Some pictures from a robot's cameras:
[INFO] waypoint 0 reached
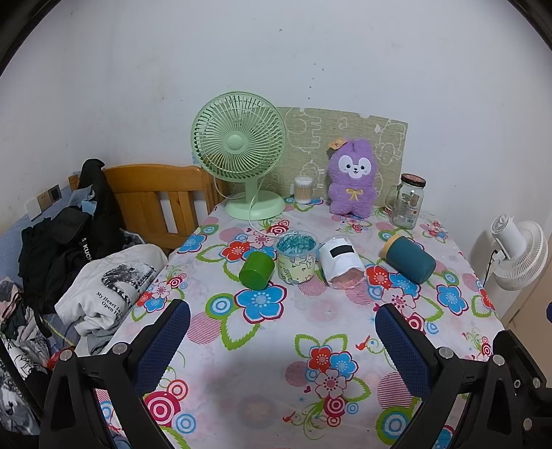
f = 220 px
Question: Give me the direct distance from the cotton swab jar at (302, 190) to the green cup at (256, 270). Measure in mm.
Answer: 371

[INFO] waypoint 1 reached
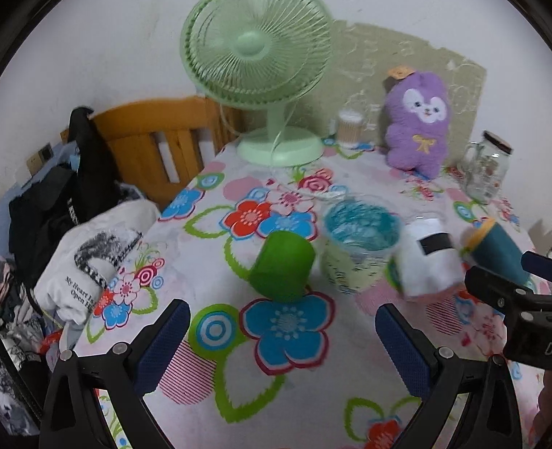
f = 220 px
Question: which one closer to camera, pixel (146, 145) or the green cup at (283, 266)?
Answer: green cup at (283, 266)

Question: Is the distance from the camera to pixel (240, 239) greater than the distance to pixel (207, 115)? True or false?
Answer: False

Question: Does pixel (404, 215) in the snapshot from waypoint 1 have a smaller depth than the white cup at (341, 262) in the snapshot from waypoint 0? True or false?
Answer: True

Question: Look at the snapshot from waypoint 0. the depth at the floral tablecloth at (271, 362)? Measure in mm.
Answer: 254

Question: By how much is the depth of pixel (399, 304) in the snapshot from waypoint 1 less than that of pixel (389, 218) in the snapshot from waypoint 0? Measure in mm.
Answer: 403

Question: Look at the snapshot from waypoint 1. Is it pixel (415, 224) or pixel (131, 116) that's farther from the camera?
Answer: pixel (131, 116)

